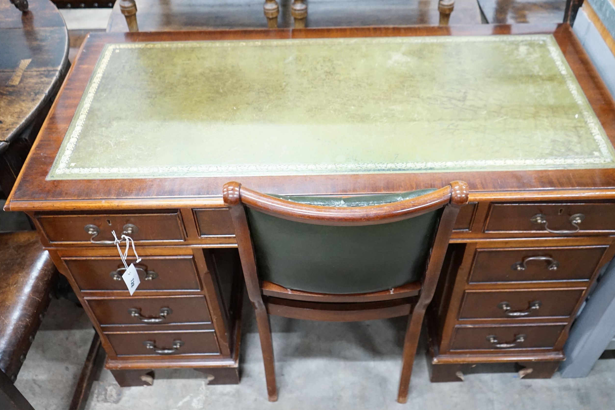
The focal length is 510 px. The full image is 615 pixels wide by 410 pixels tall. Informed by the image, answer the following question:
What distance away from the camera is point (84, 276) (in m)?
1.36

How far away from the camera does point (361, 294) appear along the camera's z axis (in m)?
1.29

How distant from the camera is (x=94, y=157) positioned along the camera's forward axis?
1.23 m

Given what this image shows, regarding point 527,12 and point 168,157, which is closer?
point 168,157

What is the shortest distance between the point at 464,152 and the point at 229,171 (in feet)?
1.84

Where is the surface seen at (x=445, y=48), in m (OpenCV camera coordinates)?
(0.42, -0.47, 1.53)

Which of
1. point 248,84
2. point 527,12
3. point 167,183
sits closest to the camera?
point 167,183

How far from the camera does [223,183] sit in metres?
1.16

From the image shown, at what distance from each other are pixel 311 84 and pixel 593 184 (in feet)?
2.47

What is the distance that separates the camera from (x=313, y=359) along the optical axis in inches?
72.1

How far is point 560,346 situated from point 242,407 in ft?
3.45

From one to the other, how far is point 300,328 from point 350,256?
2.88 feet

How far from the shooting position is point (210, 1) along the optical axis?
2.13 meters

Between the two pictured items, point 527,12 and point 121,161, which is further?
point 527,12

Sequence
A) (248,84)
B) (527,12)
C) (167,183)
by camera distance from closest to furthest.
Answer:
(167,183)
(248,84)
(527,12)

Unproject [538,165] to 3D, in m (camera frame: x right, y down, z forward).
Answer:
(0.53, -0.09, 1.18)

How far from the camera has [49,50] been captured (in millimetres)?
1639

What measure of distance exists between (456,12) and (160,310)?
160 cm

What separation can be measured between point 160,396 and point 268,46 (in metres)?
1.21

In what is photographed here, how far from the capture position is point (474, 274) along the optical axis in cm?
136

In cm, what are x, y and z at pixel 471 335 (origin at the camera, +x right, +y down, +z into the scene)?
(51, 40, 157)

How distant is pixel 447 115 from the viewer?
51.9 inches

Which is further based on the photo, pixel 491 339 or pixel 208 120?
pixel 491 339
